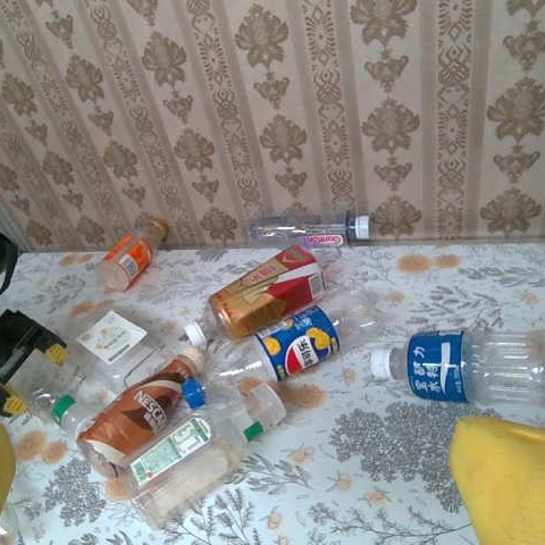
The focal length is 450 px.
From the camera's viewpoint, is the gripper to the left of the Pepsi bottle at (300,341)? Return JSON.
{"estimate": true}
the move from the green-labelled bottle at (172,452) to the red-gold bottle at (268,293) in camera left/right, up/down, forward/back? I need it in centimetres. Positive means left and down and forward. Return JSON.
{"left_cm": -9.9, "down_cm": -13.5, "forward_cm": 13.8}
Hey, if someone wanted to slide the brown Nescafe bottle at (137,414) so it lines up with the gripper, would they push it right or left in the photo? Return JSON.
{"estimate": "right"}
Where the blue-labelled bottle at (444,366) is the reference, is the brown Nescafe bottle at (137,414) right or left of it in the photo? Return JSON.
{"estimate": "left"}
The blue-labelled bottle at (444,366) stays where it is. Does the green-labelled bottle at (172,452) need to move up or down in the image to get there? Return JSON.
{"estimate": "up"}
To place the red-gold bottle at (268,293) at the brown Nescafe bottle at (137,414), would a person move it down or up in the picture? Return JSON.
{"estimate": "down"}
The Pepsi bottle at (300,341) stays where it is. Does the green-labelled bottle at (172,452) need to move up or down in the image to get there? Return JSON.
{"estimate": "up"}
